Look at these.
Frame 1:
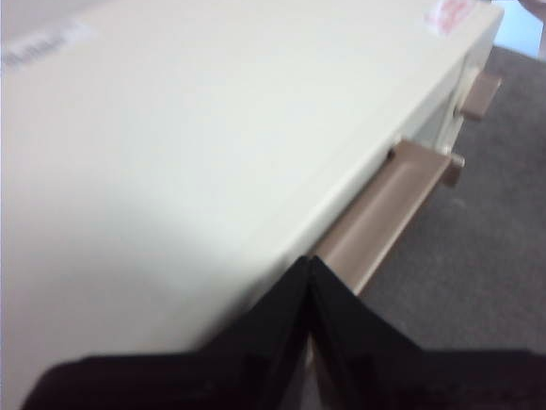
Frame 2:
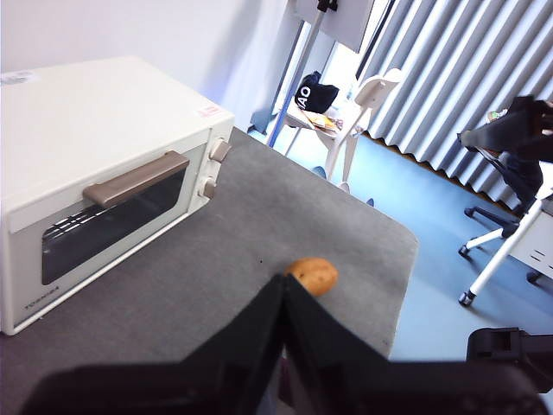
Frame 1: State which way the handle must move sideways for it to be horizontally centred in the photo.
left
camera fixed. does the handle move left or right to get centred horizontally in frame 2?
right
